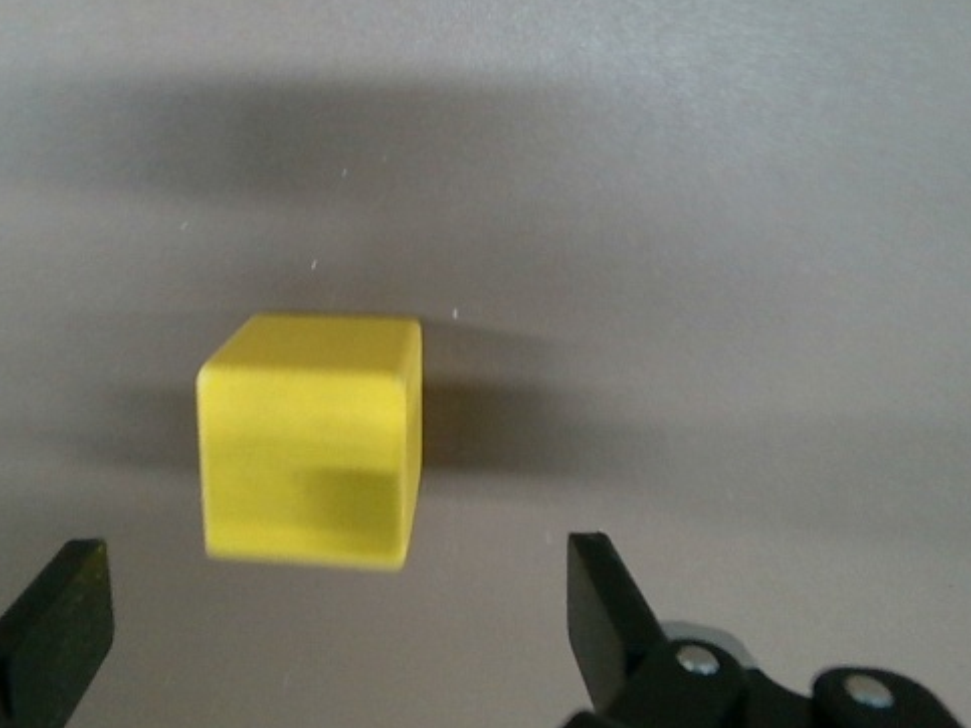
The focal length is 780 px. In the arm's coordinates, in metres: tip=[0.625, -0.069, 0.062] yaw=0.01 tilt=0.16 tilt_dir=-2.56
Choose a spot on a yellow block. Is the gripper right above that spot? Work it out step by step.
Yellow block: pixel (308, 397)
Going straight down, the gripper lands at: (357, 500)
Gap right in the image: about -0.011 m
Gap up in the image: about 0.025 m
Image right, in the arm's axes = (cos(yaw), sin(yaw)) = (cos(0.01), sin(0.01)) = (1.000, 0.010)
Image up, in the arm's axes = (-sin(yaw), cos(yaw)) = (-0.010, 1.000)
Move = gap right * image right + gap up * image up = -0.011 * (1.000, 0.010) + 0.025 * (-0.010, 1.000) = (-0.011, 0.025) m
New position = tip + move = (0.625, -0.069) + (-0.011, 0.025) = (0.614, -0.044) m
Distance to move = sqrt((-0.011)^2 + 0.025^2) = 0.027 m
Lined up (within 0.02 m)? 0.027 >= 0.02, so no
